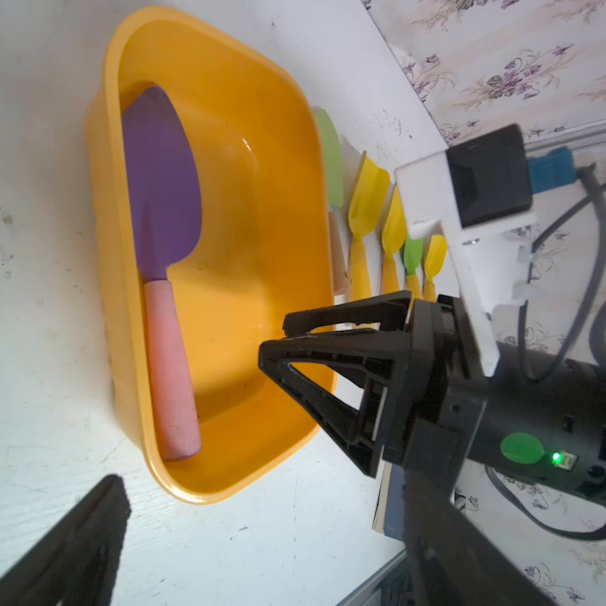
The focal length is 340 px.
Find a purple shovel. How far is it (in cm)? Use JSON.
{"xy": [161, 169], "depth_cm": 22.3}
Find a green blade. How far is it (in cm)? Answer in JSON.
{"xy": [410, 266], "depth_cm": 54.2}
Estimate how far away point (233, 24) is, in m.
0.288
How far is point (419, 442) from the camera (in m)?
0.137
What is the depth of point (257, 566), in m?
0.297
